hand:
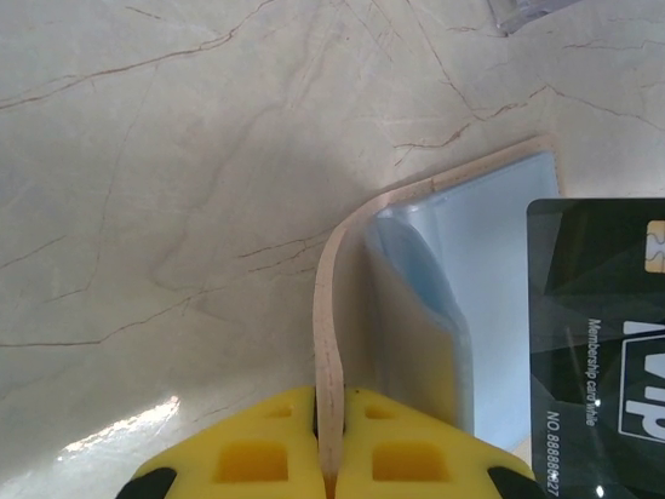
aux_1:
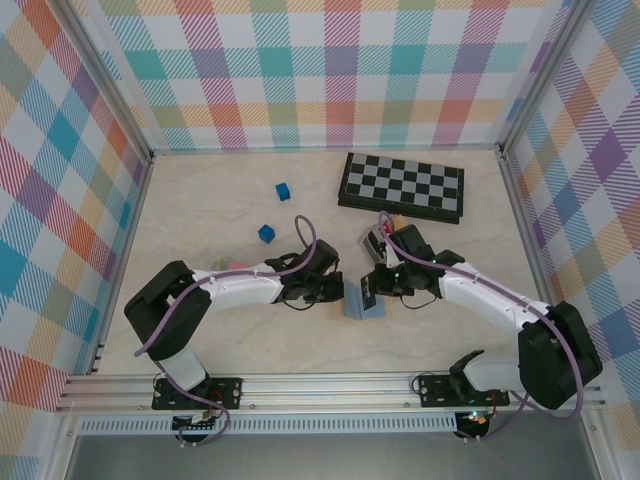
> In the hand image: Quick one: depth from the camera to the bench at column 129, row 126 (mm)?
99 mm
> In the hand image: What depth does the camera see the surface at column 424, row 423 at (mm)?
74 mm
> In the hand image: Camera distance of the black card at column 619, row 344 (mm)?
106 mm
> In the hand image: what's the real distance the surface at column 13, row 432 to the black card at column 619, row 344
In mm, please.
130 mm
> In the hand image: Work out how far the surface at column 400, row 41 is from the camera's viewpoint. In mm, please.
130 mm
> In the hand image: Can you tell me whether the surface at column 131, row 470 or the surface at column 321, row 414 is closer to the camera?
The surface at column 321, row 414
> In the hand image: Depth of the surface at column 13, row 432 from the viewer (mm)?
97 mm
